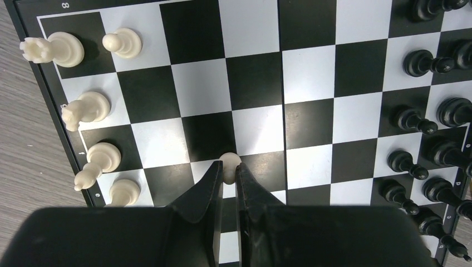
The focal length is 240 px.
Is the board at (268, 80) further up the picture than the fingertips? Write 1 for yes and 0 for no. 1.
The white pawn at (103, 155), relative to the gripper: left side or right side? Left.
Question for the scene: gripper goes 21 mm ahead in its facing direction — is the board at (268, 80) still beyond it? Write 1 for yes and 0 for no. 1
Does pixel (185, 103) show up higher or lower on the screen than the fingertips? Higher.
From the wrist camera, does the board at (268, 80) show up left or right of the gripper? Right.
